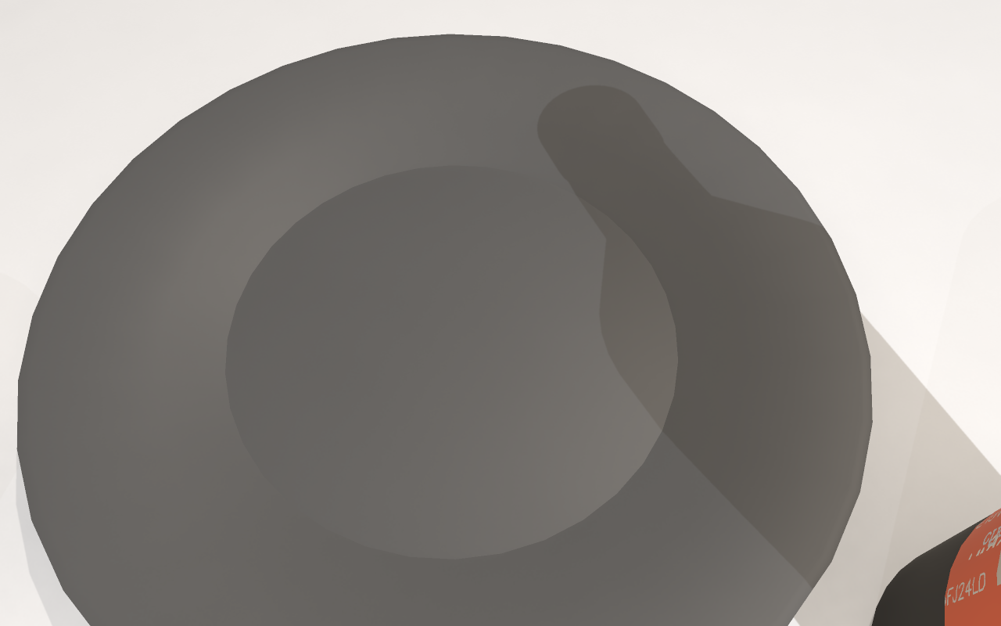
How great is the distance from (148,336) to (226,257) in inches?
1.45

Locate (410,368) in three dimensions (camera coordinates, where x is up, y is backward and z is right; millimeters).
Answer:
(-17, -242, -28)

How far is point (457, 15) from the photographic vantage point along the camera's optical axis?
0.34 meters

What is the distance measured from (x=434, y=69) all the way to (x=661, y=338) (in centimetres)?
13.4

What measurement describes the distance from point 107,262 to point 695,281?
18.7 cm

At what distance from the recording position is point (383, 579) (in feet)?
0.68

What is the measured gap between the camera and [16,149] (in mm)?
293

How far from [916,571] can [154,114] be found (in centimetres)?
29.7

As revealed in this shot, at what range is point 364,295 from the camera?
256 mm

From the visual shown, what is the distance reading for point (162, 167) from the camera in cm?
26.5

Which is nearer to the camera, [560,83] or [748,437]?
[748,437]

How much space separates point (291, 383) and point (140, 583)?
0.224ft

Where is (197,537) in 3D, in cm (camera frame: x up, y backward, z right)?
(-5.9, -20.6, -8.0)

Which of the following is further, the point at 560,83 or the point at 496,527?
the point at 560,83

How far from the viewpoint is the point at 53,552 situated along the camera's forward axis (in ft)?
0.64

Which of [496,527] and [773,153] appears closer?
[496,527]

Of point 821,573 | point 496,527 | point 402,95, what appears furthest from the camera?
point 402,95

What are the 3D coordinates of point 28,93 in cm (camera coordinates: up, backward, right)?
(8.6, -30.9, -18.6)

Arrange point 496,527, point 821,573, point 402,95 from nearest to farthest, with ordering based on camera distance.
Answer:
point 821,573 < point 496,527 < point 402,95

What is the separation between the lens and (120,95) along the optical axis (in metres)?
0.31

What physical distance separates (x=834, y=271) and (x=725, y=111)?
9.4cm

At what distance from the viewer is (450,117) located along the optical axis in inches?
11.46

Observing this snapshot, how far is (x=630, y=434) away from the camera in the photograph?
0.758 ft
